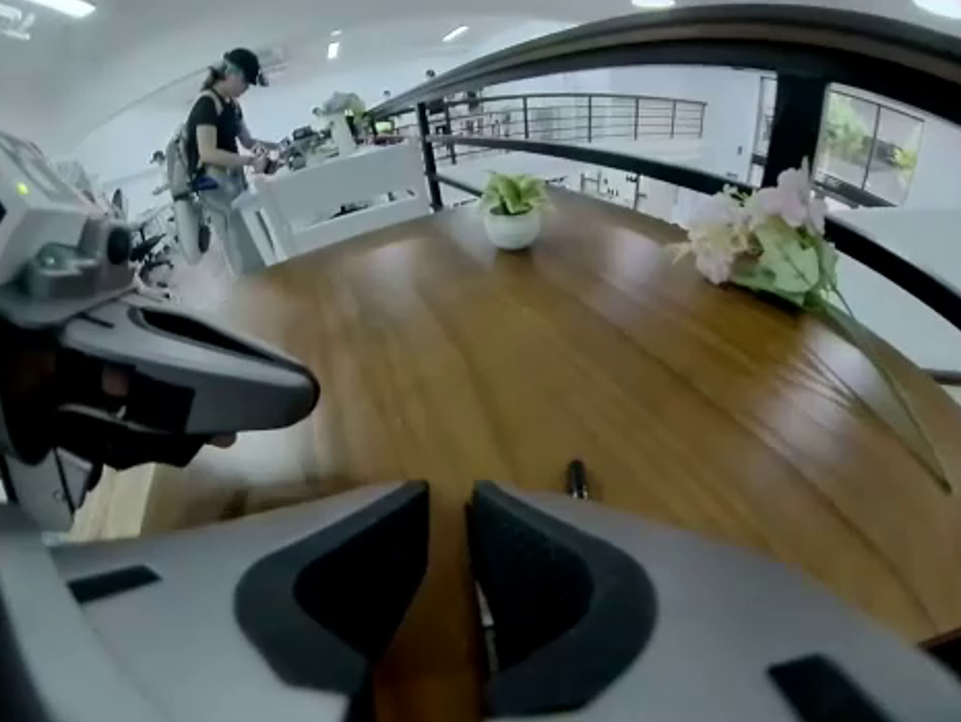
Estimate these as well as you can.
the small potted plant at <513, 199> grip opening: 6.0 cm.
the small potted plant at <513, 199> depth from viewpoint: 30.6 cm.
